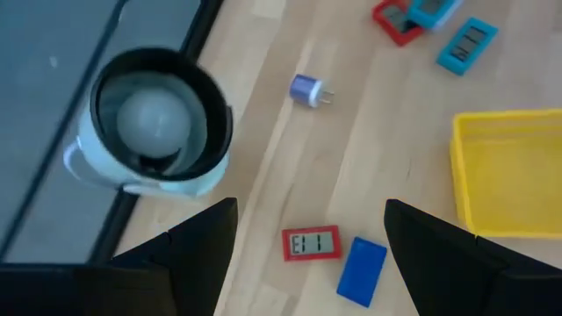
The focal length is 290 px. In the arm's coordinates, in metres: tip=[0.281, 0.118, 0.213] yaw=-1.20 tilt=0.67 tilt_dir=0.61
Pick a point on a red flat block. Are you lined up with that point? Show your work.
Red flat block: at (313, 244)
Going straight down, the gripper lands at: (330, 235)
Offset right in the picture ≈ -0.019 m
Offset up in the picture ≈ -0.010 m
Picture right, in the arm's axes = (cos(yaw), sin(yaw)) = (cos(-1.20), sin(-1.20)) = (0.362, -0.932)
Picture up, in the arm's axes = (-sin(yaw), cos(yaw)) = (0.932, 0.362)
Move = offset right · picture right + offset up · picture up = -0.019 · (0.362, -0.932) + (-0.010) · (0.932, 0.362) = (-0.016, 0.014) m
Target = tip + move = (0.281, 0.118) + (-0.016, 0.014) = (0.265, 0.132) m
Distance to move = √((-0.016)² + 0.014²) = 0.021 m
Lined up (within 0.02 m)? 0.021 ≥ 0.02, so no
